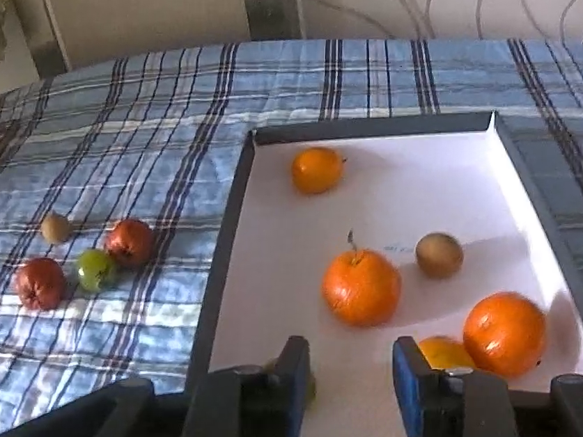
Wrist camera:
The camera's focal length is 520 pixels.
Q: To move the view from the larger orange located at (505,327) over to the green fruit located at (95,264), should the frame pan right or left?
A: left
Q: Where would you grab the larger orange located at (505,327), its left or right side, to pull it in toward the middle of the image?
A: left
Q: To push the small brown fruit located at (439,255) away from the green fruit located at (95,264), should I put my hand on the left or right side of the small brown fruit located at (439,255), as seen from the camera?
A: left
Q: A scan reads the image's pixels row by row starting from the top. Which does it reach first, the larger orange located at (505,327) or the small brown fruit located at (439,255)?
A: the small brown fruit
